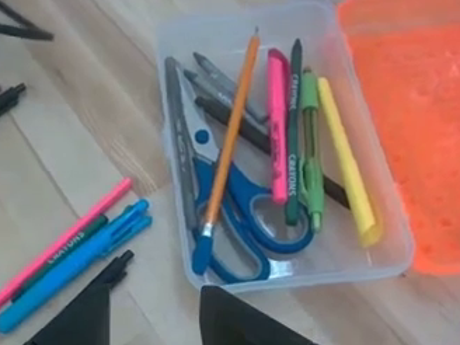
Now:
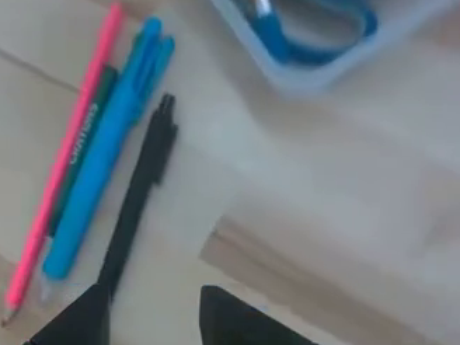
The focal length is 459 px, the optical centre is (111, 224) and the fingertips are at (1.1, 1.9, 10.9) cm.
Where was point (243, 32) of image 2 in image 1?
[188, 238]
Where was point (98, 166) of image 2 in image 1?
[64, 273]
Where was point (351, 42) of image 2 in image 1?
[249, 276]
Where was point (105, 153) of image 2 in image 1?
[73, 267]
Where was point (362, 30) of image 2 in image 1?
[259, 273]
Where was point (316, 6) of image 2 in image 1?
[241, 244]
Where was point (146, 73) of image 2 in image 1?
[124, 230]
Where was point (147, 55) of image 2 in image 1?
[130, 220]
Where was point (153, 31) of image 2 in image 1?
[141, 207]
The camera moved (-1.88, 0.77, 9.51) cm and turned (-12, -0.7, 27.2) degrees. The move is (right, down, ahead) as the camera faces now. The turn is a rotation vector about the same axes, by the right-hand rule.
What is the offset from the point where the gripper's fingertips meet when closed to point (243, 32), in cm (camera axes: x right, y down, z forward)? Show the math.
In image 1: (188, 238)
Lens distortion: small
Without the rotation = (188, 238) rotated by (12, 0.7, -27.2) degrees = (170, 105)
Parallax in x = 170 − 243 = -73 px
Pixels from centre = 170 − 111 = 59 px
Depth = (focal length × move right − pixels from centre × move ahead) / parallax = (459 × (-1.88) − 59 × 9.51) / (-73) = (-862.92 − 561.09) / (-73) = -1424.01 / (-73) = 19.5 cm
Right of the camera = (x − centre x) × depth / focal length = (243 − 111) × 19.5 / 459 = 5.6 cm
Down from the camera = (y − centre y) × depth / focal length = (32 − 224) × 19.5 / 459 = -8.2 cm
From the fingertips = (right, down, depth) − fingertips = (5.6, -8.2, 19.5) − (1.1, 1.9, 10.9) = (4.5, -10.1, 8.6) cm
Would closing now pinch that exact spot? no
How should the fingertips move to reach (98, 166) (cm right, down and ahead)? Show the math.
In image 1: (64, 273)
Lens distortion: small
Without the rotation = (64, 273) rotated by (12, 0.7, -27.2) degrees = (75, 195)
Parallax in y = 195 − 166 = 29 px
Pixels from centre = 195 − 224 = -29 px
Depth = (focal length × move down − pixels from centre × move ahead) / parallax = (459 × 0.77 − (-29) × 9.51) / 29 = (353.43 − (-275.79)) / 29 = 629.22 / 29 = 21.7 cm
Right of the camera = (x − centre x) × depth / focal length = (98 − 111) × 21.7 / 459 = -0.6 cm
Down from the camera = (y − centre y) × depth / focal length = (166 − 224) × 21.7 / 459 = -2.7 cm
From the fingertips = (right, down, depth) − fingertips = (-0.6, -2.7, 21.7) − (1.1, 1.9, 10.9) = (-1.7, -4.6, 10.8) cm
Would closing now pinch that exact spot? no
